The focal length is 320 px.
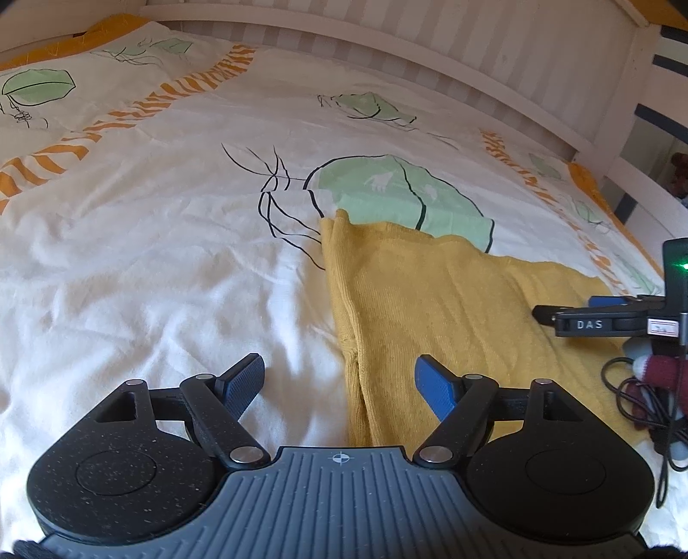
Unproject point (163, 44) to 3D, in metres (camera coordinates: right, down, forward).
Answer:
(-0.510, -0.699, 0.612)

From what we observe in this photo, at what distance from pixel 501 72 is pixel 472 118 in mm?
236

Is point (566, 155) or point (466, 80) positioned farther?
point (566, 155)

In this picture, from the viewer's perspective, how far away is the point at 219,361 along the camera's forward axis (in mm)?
150

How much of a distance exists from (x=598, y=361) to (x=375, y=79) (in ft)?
3.20

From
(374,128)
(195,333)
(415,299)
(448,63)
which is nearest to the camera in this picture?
(195,333)

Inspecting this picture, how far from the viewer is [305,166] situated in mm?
363

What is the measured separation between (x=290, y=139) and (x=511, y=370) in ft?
1.30

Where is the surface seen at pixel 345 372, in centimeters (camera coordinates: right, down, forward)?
(0.2, 4.5, 16.5)

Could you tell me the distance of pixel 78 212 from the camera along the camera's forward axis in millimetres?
190

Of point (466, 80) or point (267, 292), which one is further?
point (466, 80)

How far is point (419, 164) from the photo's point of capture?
483 mm

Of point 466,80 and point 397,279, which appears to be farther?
point 466,80

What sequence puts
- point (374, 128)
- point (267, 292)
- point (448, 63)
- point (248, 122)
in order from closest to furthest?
point (267, 292) < point (248, 122) < point (374, 128) < point (448, 63)

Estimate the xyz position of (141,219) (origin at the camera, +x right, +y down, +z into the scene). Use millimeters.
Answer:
(-152, -52, 207)

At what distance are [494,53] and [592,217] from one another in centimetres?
66.9

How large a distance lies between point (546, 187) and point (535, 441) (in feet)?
2.94

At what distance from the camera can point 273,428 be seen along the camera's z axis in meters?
0.13

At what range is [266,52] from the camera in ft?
2.47

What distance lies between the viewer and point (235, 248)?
0.708 feet

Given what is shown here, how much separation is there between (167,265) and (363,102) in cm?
74.3

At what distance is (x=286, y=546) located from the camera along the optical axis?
0.04 metres

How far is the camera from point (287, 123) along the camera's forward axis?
0.47m
